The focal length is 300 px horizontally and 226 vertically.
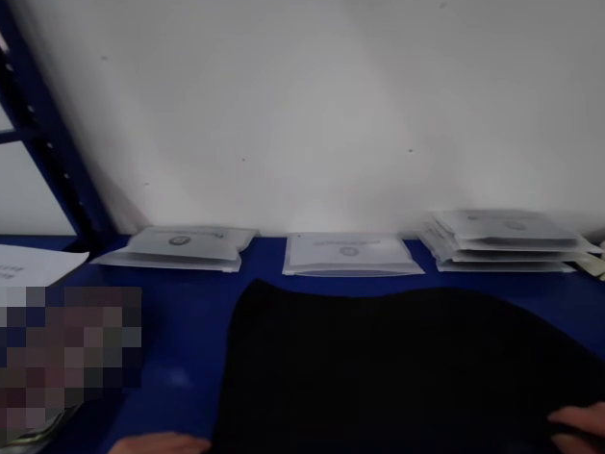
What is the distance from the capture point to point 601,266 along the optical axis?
1.410ft

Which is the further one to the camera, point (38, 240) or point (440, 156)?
point (38, 240)

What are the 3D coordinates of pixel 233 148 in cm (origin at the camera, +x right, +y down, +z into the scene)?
(-10.0, -15.3, 44.6)

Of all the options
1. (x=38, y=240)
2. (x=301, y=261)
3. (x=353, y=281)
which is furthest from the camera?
(x=38, y=240)

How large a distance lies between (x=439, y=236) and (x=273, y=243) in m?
0.27

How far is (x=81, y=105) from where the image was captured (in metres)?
0.42

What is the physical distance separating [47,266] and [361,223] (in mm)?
490

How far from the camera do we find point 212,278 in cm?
41.6

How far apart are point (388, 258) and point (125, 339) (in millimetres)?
358

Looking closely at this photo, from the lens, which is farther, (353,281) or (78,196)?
(78,196)

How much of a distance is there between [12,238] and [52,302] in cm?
31.0

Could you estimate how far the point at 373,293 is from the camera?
0.38 meters

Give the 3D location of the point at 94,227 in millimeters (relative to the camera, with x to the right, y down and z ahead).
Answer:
(-352, 0, 538)

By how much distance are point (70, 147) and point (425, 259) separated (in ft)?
1.87

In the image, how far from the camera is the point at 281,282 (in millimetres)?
402

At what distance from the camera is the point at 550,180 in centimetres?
48.7

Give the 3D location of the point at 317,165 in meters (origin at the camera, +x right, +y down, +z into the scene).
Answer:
(0.024, -0.125, 0.456)

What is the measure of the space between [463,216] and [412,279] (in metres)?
0.17

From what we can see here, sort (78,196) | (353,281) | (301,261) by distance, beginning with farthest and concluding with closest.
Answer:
(78,196) → (301,261) → (353,281)

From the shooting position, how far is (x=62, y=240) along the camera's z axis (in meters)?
0.55

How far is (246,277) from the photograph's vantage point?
1.370 ft

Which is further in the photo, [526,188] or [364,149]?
[526,188]

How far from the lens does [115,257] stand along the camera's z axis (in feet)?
1.47
